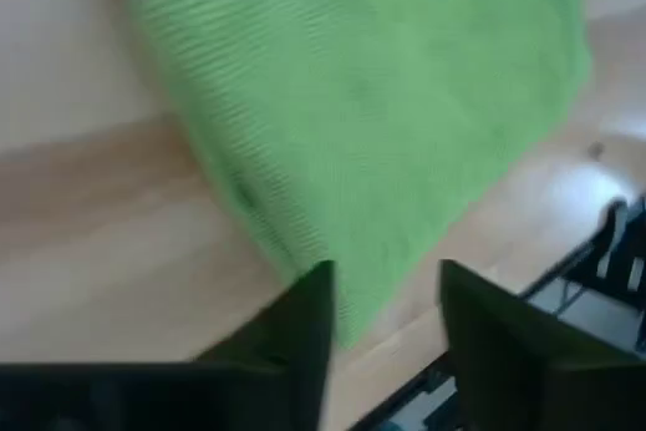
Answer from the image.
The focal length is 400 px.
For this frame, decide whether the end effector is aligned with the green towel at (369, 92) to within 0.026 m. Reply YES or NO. NO
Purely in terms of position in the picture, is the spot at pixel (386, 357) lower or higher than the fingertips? In the picture, the spot at pixel (386, 357) appears lower than the fingertips.
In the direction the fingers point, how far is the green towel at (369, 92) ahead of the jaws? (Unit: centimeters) About 6.8 cm, forward only.
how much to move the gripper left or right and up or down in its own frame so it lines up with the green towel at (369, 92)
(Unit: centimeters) Move 0.4 cm left and 4.5 cm up.
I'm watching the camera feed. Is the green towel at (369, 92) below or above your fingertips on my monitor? The green towel at (369, 92) appears above the fingertips in the photo.
